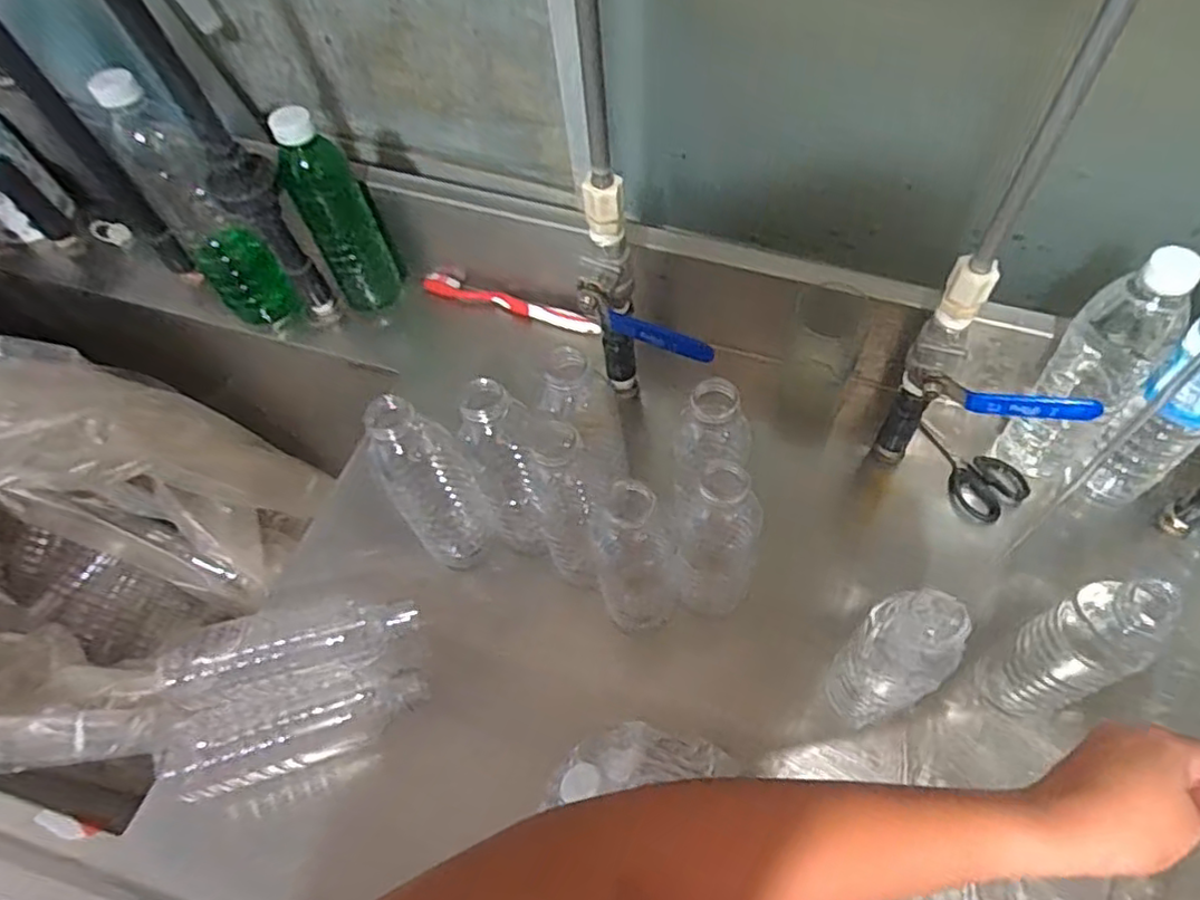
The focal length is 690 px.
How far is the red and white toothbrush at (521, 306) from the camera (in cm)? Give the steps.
Opposite edges: (423, 280), (601, 332)
Physical size parallel to the image plane ≈ 18.3 cm
Apparent size = √((601 - 423)² + (332 - 280)²) = 185 px
Depth = focal length × physical size / apparent size = 690 × 18.3 / 185 = 68.3 cm
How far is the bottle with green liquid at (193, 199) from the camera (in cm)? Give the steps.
Opposite edges: (99, 70), (286, 327)
Physical size parallel to the image plane ≈ 28.2 cm
Apparent size = √((286 - 99)² + (327 - 70)²) = 318 px
Depth = focal length × physical size / apparent size = 690 × 28.2 / 318 = 61.2 cm
